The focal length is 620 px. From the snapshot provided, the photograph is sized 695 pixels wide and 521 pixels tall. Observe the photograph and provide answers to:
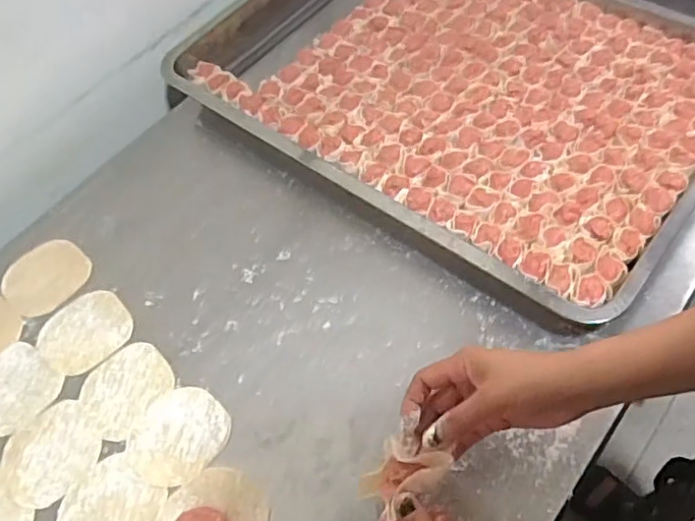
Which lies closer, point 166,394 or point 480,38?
point 166,394

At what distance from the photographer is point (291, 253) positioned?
0.64 m

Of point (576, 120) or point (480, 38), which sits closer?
point (576, 120)

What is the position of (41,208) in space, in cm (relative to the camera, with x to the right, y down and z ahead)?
(-34.3, -5.9, 77.6)

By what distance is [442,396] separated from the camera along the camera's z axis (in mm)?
452

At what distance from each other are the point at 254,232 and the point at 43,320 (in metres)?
0.21

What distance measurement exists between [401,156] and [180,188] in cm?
26.1

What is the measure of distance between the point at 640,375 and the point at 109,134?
672mm

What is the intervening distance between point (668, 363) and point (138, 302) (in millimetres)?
485

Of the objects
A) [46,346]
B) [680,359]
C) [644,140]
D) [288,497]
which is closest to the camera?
[680,359]

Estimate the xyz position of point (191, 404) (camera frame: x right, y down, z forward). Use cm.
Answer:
(-13.2, 12.6, 56.9)

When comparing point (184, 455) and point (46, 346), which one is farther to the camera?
point (46, 346)

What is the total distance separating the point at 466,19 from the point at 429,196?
25.8cm

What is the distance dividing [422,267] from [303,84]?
263mm

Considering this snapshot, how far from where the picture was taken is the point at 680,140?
0.57 metres

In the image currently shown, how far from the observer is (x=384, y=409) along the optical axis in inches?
20.67

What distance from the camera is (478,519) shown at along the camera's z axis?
46.6cm

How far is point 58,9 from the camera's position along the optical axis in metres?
0.71

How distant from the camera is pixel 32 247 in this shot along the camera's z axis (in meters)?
0.71

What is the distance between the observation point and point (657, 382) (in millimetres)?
380

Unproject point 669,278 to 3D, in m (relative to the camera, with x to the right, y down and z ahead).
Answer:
(0.293, 0.016, 0.530)

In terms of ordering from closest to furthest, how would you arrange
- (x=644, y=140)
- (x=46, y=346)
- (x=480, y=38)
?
(x=644, y=140) → (x=46, y=346) → (x=480, y=38)

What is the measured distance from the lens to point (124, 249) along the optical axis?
2.252ft
